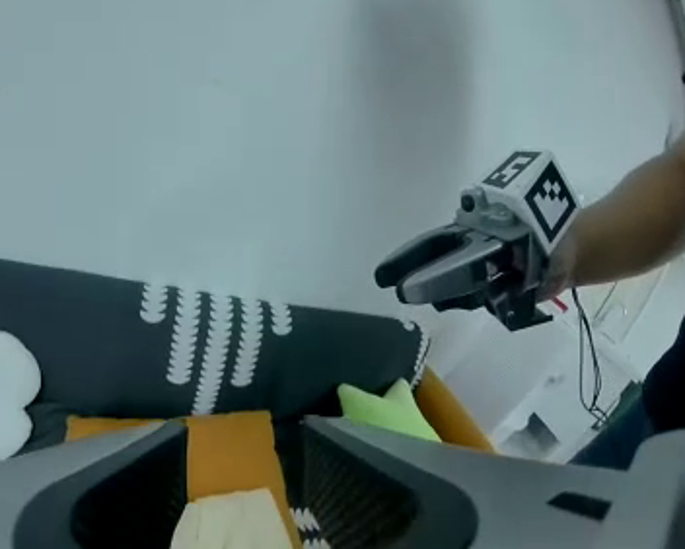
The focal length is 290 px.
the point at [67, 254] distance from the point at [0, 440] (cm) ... 36.8
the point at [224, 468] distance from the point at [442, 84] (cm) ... 81.0
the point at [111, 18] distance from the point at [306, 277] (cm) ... 58.0
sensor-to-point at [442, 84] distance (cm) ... 55.2
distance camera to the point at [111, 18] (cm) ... 25.0
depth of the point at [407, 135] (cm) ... 57.0
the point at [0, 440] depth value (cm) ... 23.3
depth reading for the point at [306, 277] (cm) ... 62.5
